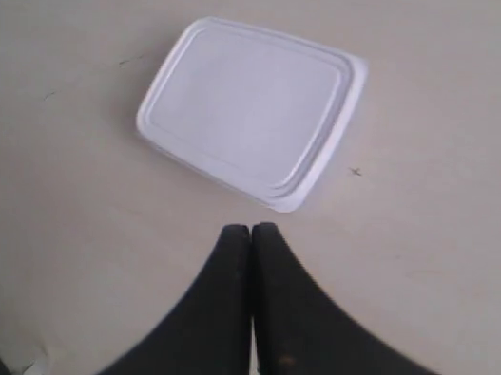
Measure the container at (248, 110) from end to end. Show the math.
True size ≈ 13.4 cm
Opposite edges: (212, 177), (286, 34)
Size in pixels = sqrt((286 - 212)^2 + (177 - 34)^2) = 161 px
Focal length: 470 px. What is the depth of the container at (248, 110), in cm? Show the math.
Depth = focal length * true size / size in pixels = 470 * 13.4 / 161 = 39.1 cm
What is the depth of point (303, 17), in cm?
47.3
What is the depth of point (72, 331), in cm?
45.4
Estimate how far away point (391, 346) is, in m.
0.327
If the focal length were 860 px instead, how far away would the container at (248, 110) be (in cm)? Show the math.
Depth = focal length * true size / size in pixels = 860 * 13.4 / 161 = 71.6 cm
